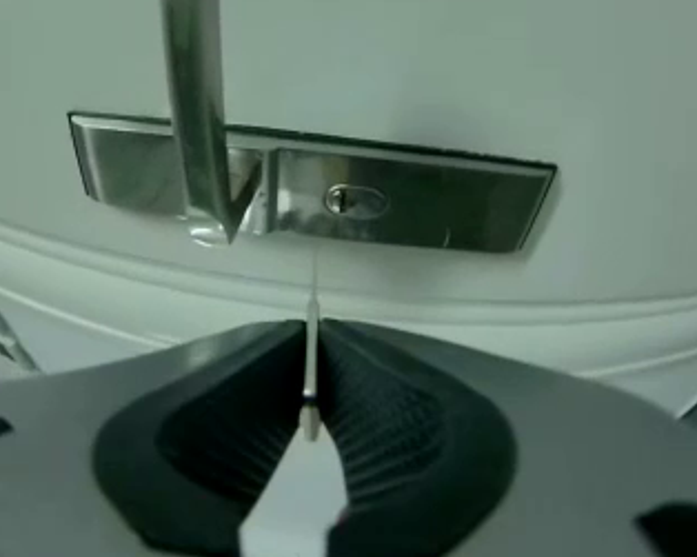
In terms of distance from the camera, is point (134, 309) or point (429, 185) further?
point (134, 309)

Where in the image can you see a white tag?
(287, 555)

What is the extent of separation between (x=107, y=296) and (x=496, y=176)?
1.127 feet

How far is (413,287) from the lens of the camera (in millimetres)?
273

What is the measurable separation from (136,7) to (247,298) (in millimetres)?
231

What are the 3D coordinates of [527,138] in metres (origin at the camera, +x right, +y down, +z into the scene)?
(0.112, -0.078, 0.182)

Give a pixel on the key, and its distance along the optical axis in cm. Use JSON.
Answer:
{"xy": [309, 378], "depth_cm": 11.8}

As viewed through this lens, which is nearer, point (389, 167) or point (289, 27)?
point (289, 27)

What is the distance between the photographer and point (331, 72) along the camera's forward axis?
154mm

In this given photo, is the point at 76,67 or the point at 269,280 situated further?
the point at 269,280

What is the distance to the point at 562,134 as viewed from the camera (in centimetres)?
17.9

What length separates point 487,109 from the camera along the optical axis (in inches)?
6.64

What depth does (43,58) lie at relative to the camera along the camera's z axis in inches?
5.33

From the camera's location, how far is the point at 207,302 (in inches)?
11.27

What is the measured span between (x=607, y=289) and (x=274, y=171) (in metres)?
0.314

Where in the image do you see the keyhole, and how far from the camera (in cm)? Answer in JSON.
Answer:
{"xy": [356, 200], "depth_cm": 20.4}

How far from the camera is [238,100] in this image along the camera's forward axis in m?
0.164

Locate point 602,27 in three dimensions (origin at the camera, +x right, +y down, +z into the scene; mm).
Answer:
(151, -125, 131)

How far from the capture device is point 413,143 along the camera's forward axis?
0.604 ft

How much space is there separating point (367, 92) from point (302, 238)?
11.2 cm
